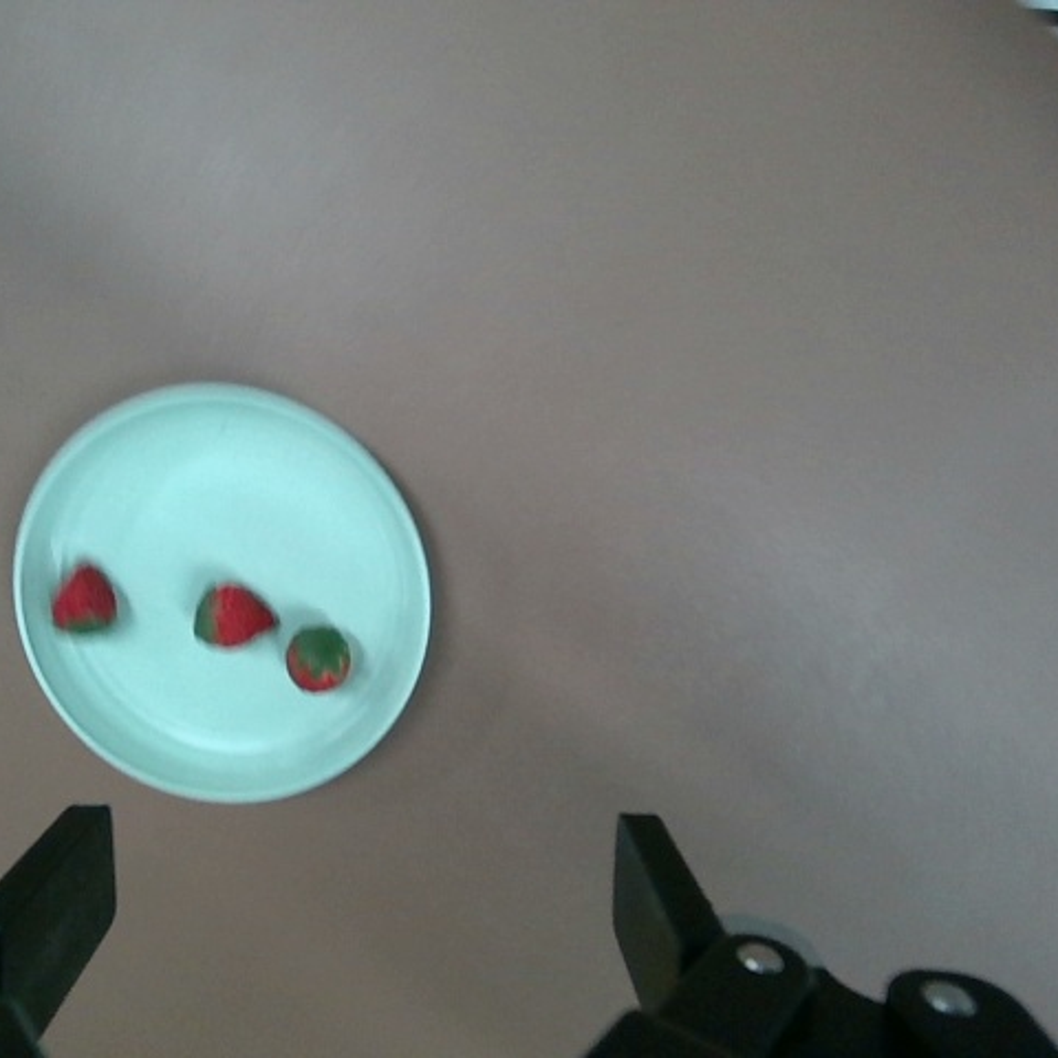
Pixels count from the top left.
If someone subtracted the length of the small red strawberry at pixel (232, 616) from the length of the mint-green plate at pixel (195, 486) and got a positive number, did they make an error?
no
If a slot were cut just big enough for the small red strawberry at pixel (232, 616) to pass through lying flat, could the mint-green plate at pixel (195, 486) also pass through it?
no
